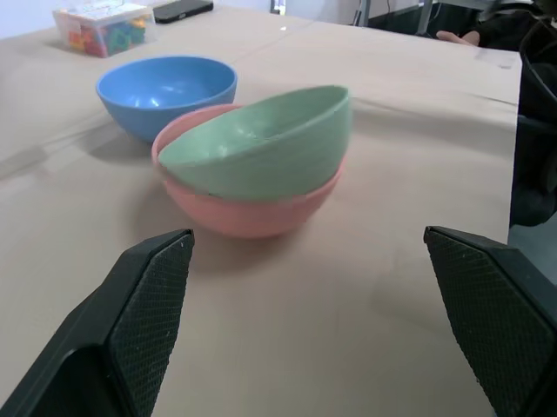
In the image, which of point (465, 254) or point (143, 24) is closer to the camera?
point (465, 254)

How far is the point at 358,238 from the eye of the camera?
0.26 metres

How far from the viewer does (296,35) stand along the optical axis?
2.246 ft

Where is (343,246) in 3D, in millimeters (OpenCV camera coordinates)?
(47, 27, 256)

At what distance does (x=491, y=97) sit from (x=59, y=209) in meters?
0.55

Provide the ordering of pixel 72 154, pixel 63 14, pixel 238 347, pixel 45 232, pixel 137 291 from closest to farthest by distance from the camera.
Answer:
pixel 137 291
pixel 238 347
pixel 45 232
pixel 72 154
pixel 63 14

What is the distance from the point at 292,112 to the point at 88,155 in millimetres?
214

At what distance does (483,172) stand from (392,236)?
0.487 ft

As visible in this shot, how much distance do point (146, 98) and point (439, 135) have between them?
0.34 m

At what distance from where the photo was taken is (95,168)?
327mm

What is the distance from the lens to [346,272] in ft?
0.78

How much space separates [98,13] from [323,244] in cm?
56.9

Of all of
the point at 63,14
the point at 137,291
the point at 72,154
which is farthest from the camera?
the point at 63,14

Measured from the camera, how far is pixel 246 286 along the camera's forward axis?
22.7 cm

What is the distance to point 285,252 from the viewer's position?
250 millimetres

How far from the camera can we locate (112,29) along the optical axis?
0.55 meters

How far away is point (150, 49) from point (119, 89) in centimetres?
25.4

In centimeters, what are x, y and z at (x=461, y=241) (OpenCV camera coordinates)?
(4.5, 0.8, 8.5)

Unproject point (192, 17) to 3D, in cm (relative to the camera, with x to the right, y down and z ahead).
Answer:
(-19.8, -44.1, 77.2)

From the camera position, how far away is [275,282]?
9.07 inches

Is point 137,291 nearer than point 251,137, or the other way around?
point 137,291

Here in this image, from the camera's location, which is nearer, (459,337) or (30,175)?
(459,337)

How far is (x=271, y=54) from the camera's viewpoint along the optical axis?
0.59 meters
